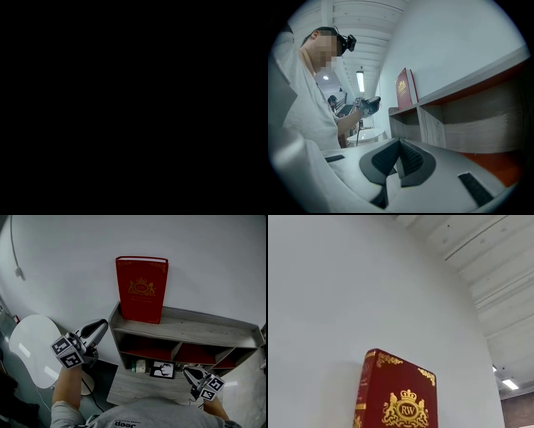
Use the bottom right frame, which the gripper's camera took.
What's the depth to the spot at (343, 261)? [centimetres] 43.7 centimetres.
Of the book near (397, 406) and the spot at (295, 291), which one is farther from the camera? The spot at (295, 291).
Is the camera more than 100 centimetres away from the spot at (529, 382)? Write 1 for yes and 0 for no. 1
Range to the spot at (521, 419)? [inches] 116.4 inches.
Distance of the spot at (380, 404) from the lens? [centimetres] 19.9 centimetres.
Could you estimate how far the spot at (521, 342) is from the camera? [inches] 84.5 inches.
